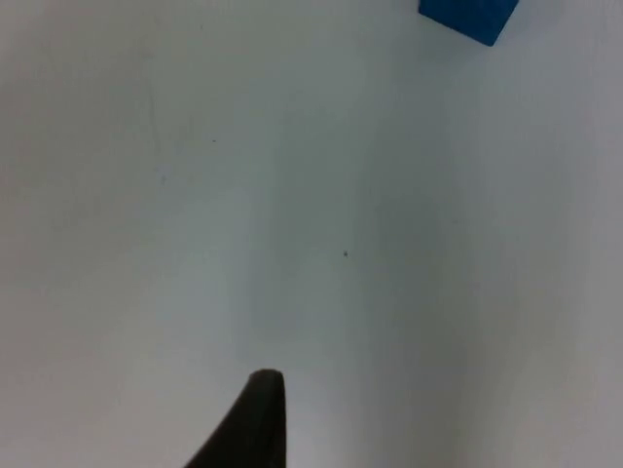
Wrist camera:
the point at x=528, y=384 depth (from camera):
31 cm.
viewer distance to the point at x=329, y=34:
35 cm.
viewer distance to the point at x=329, y=416:
31 cm.
